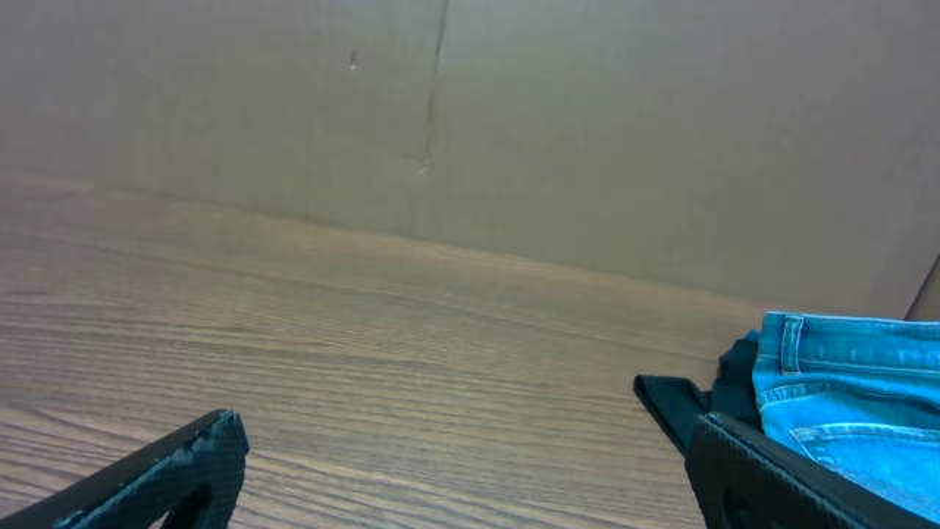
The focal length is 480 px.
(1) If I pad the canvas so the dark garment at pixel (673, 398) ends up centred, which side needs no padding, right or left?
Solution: left
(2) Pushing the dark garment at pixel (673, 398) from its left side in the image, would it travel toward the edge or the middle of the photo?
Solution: the edge
